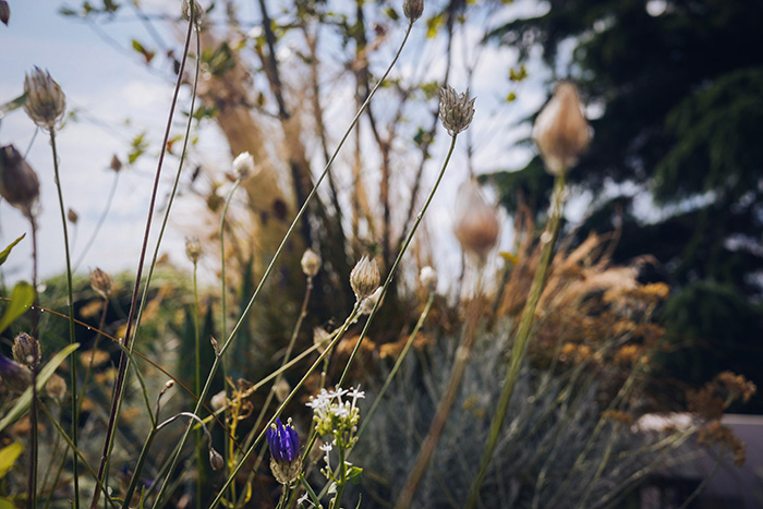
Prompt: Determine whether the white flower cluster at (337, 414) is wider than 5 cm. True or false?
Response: false

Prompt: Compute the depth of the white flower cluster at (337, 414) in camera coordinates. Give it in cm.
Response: That's 30.1 cm.

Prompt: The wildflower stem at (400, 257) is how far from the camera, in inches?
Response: Maybe 10.4 in.

